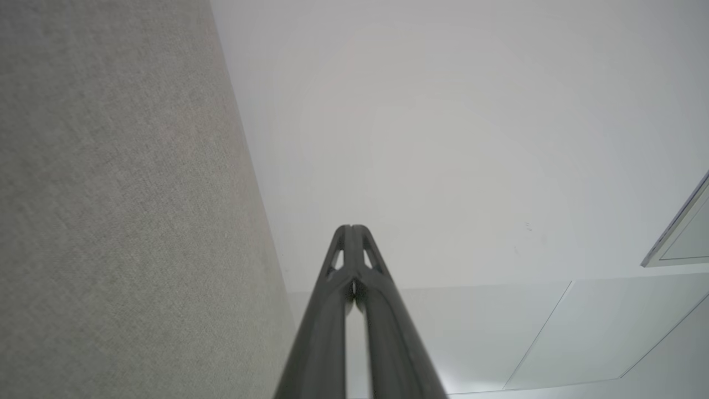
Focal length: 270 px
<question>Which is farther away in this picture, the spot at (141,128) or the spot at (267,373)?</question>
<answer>The spot at (267,373).</answer>
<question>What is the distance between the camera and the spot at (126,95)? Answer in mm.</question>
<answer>157 mm.</answer>
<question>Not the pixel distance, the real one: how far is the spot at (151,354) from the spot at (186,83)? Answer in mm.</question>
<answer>198 mm.</answer>
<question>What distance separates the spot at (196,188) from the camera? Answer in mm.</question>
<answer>220 mm.</answer>
